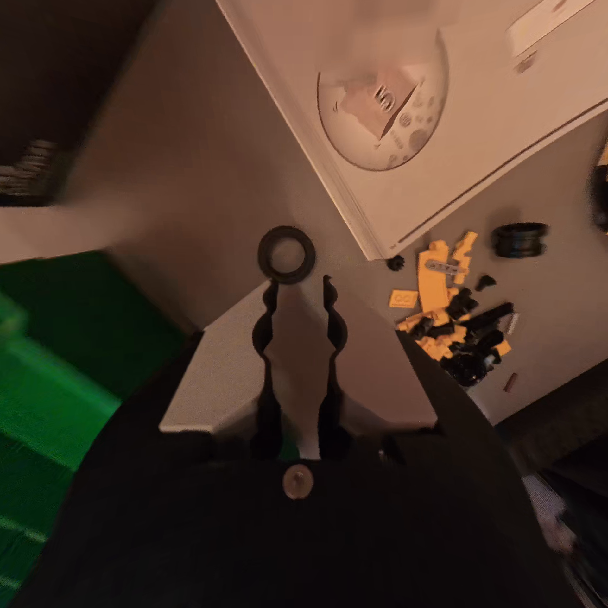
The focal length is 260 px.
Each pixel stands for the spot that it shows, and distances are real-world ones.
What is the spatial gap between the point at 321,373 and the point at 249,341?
0.572 feet

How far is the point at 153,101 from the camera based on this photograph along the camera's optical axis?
0.150 metres

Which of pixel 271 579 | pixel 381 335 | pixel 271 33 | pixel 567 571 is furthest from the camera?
pixel 567 571

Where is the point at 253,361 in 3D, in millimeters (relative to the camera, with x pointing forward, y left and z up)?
(82, 16, -18)

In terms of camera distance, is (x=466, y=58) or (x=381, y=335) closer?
(x=381, y=335)

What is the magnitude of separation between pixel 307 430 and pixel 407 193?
0.247 metres

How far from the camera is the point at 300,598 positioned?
37 millimetres

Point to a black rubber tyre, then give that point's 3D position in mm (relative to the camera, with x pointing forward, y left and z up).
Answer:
(286, 258), at (200, 14, 36)

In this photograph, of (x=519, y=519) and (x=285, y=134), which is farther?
(x=285, y=134)

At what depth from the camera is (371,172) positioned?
0.580ft

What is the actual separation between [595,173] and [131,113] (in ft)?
1.114

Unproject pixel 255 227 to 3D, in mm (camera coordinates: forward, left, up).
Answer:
(187, 36, 56)

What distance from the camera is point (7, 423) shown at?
0.219m

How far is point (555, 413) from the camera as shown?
294 millimetres

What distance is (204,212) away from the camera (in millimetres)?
178

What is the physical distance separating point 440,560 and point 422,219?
199 mm

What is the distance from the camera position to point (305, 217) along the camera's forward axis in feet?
0.620

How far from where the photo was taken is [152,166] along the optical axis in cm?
16.3
